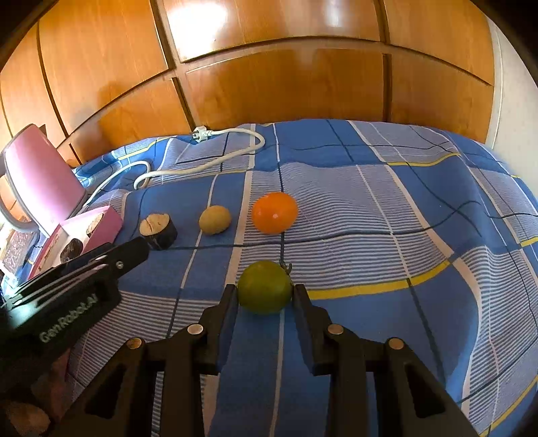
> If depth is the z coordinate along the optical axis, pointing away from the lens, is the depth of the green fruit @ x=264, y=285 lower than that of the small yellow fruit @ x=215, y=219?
yes
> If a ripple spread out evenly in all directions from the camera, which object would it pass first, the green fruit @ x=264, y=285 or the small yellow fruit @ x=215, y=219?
the green fruit
